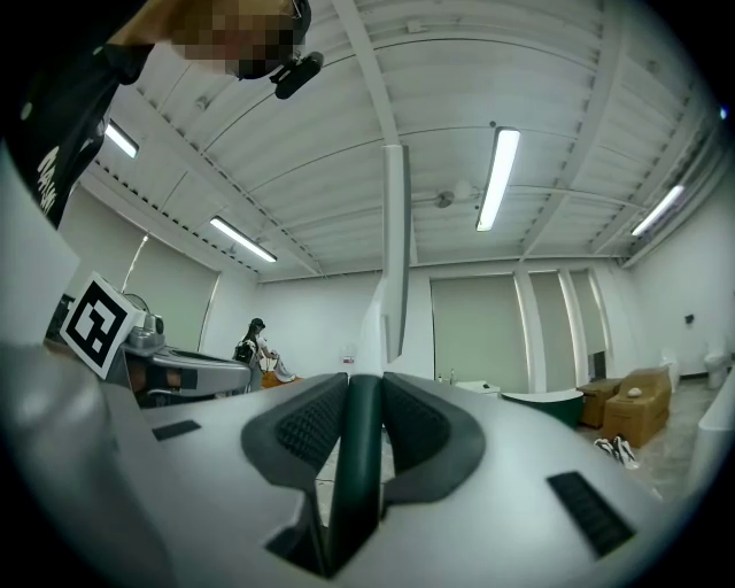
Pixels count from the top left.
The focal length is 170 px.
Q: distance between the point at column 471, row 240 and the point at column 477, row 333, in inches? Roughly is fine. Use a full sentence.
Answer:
The point at column 477, row 333 lies at a distance from the point at column 471, row 240 of about 57 inches.
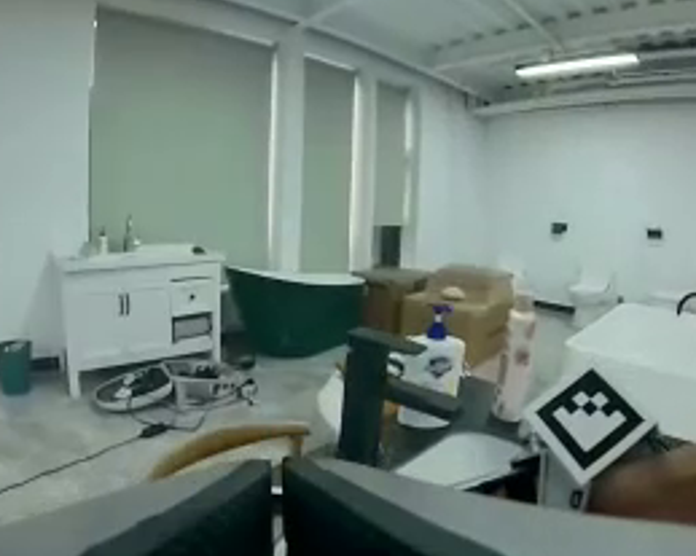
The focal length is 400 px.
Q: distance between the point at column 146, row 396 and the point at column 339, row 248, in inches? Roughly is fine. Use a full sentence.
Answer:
The point at column 339, row 248 lies at a distance from the point at column 146, row 396 of about 98 inches.
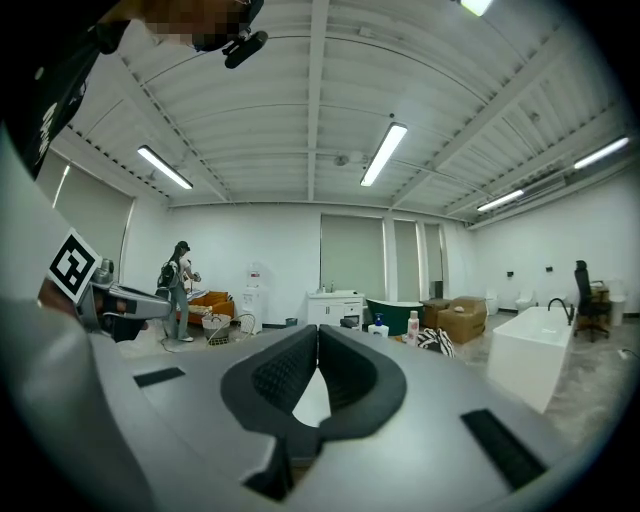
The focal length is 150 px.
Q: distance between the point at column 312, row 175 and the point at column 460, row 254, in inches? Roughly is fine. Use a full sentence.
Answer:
The point at column 460, row 254 lies at a distance from the point at column 312, row 175 of about 174 inches.
